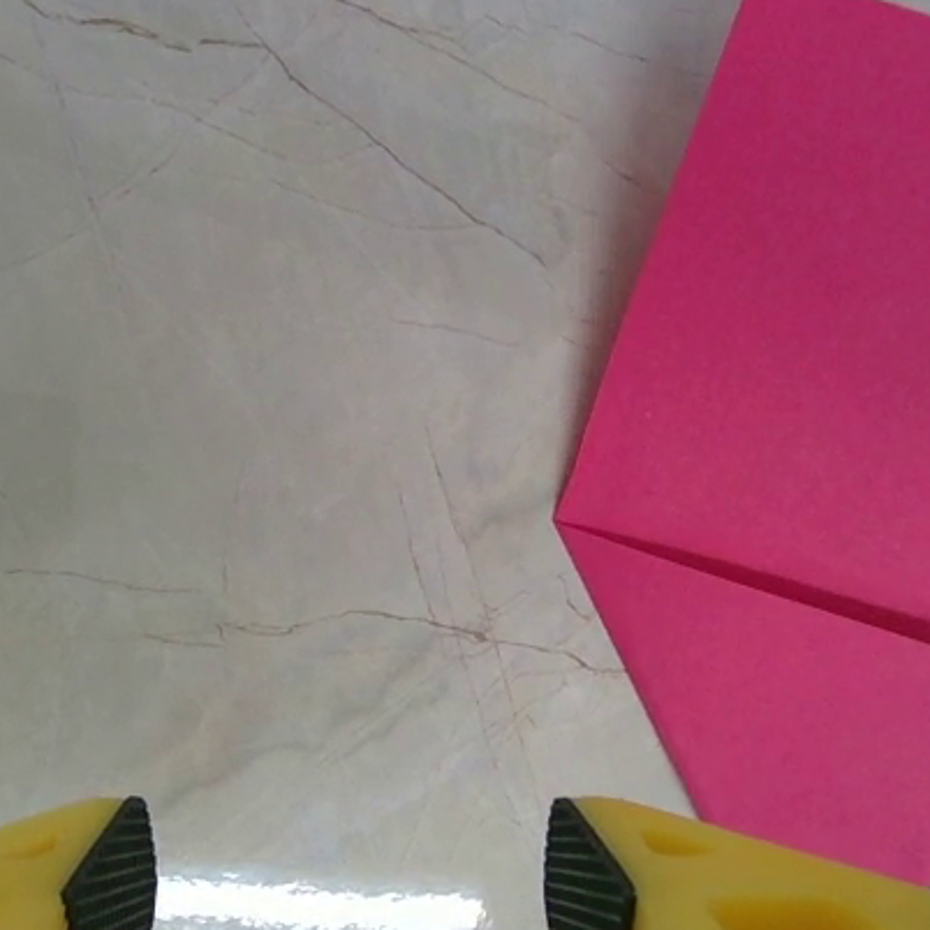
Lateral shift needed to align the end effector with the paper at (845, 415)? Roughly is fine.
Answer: right 9 centimeters
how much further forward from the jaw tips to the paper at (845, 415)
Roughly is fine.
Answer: 9 centimeters
